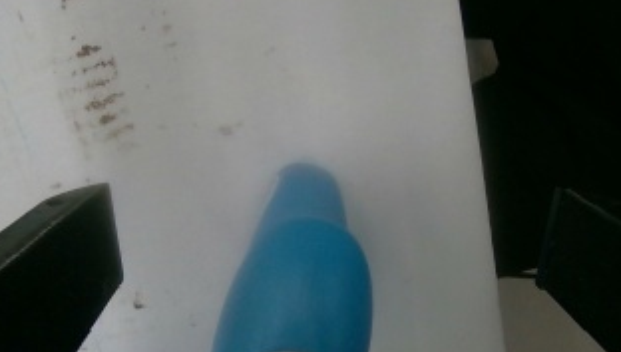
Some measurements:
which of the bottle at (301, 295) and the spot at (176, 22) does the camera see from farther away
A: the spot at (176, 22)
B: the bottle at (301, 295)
A
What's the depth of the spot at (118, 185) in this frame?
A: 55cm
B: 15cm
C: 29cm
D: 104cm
C
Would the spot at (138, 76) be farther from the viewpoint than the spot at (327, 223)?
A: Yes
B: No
A
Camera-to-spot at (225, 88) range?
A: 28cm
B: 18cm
A
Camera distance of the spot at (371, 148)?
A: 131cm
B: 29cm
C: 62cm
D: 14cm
B
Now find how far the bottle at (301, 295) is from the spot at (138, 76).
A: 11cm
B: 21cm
B
